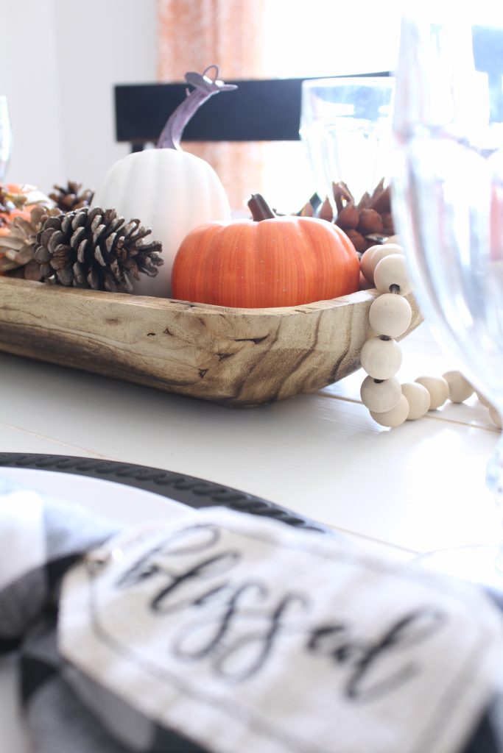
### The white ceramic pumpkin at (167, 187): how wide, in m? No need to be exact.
0.09 m

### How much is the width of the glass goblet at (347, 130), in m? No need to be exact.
0.08 m

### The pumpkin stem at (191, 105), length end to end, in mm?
81 mm

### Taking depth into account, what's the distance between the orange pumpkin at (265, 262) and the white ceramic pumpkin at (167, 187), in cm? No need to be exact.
14 cm

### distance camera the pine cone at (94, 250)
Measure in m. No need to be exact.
0.77 m

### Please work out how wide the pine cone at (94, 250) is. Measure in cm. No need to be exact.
6 cm

